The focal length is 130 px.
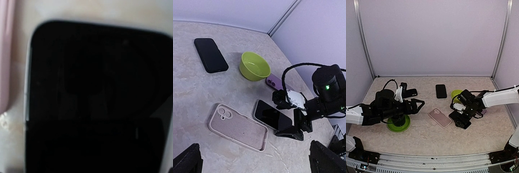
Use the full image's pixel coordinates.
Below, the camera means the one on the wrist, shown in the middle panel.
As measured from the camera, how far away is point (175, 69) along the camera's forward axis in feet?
0.94

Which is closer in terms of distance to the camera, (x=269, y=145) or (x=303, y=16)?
(x=269, y=145)

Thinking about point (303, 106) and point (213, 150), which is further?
point (303, 106)

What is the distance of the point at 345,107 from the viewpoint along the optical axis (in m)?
0.27

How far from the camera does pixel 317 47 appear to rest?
0.67 meters

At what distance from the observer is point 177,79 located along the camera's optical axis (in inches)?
10.91

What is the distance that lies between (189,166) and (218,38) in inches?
18.90

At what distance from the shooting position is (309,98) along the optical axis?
2.016ft

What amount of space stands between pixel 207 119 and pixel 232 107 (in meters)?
0.08

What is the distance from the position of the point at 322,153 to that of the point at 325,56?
0.70m

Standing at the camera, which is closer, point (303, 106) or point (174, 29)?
point (303, 106)

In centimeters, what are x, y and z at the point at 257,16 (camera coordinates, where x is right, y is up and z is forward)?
(-1.0, 39.6, 66.3)

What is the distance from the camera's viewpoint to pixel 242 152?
0.894 ft

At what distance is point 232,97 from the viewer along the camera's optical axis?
34.8 cm

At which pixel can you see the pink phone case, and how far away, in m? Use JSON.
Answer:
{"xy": [240, 127], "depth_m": 0.309}

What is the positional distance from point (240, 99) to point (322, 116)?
0.23m

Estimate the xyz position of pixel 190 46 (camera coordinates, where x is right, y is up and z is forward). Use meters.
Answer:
(-0.221, 0.130, 0.364)

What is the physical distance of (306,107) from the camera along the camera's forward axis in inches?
12.13
